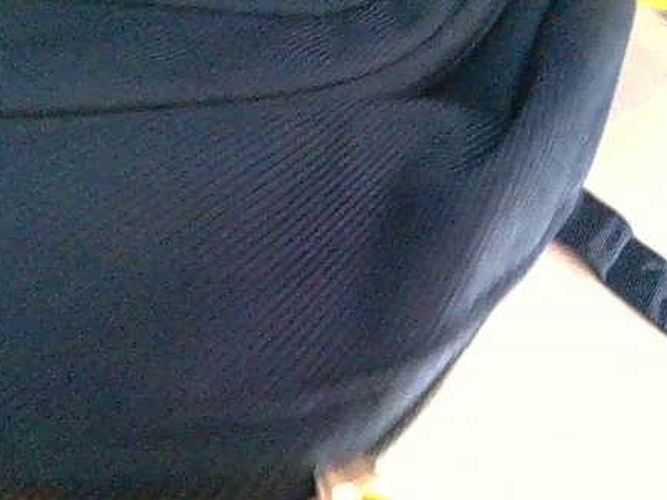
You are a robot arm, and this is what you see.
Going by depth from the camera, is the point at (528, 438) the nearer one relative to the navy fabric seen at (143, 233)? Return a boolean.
False
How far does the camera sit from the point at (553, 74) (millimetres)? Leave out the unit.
117
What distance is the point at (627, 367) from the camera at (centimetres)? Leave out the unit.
22.8
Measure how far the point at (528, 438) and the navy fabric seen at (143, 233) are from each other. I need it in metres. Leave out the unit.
0.161
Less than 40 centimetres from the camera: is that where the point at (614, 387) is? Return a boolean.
True
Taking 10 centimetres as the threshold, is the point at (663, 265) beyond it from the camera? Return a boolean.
True
